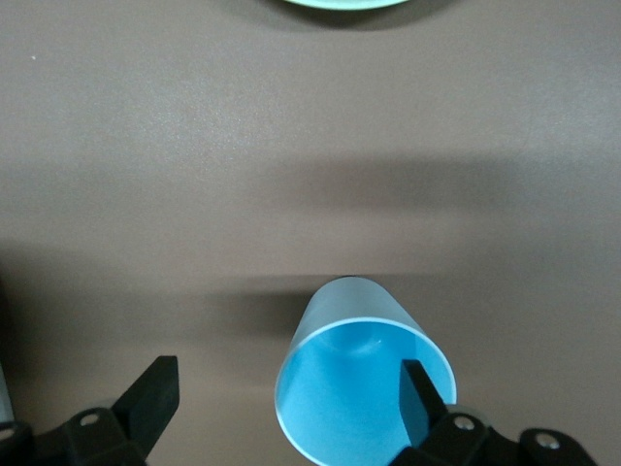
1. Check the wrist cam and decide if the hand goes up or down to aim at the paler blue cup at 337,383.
down
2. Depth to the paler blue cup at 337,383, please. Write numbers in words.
twenty-two centimetres
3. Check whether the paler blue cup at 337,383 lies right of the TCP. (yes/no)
yes
